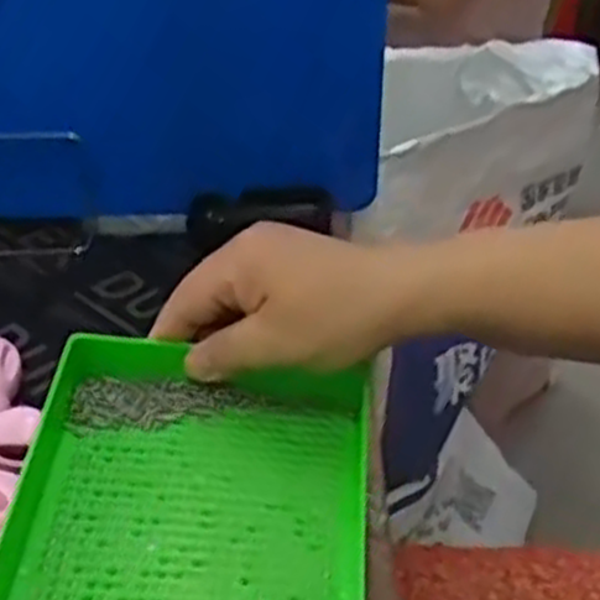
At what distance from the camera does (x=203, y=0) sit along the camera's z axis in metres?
0.81

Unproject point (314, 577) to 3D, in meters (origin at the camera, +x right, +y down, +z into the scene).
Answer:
(0.006, 0.119, 0.411)

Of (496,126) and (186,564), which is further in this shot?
(496,126)

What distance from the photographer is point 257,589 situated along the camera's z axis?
404mm

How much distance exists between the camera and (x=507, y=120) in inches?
35.48

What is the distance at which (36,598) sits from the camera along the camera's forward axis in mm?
397

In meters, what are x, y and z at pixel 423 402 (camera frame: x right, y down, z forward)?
(0.127, 0.105, 0.989)

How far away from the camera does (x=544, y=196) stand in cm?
103.8

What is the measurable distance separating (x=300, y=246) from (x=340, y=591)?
0.518 feet

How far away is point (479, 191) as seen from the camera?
3.162 ft

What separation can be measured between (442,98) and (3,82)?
56.6cm

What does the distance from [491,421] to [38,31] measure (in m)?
0.91

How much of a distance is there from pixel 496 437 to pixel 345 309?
1118mm

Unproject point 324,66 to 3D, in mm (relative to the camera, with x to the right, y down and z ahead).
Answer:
(21, -192, 818)

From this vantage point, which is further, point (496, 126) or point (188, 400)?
point (496, 126)

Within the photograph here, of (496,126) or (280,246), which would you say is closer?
(280,246)

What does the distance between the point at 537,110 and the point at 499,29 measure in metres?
0.48

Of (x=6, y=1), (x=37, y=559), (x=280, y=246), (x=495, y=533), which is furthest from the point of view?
(x=495, y=533)

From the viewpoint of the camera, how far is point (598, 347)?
17.23 inches

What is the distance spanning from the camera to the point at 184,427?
47.6cm

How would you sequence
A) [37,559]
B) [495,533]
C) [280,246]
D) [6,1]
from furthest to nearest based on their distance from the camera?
1. [495,533]
2. [6,1]
3. [280,246]
4. [37,559]

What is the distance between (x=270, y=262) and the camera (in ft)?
1.47

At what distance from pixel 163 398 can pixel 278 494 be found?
0.265ft
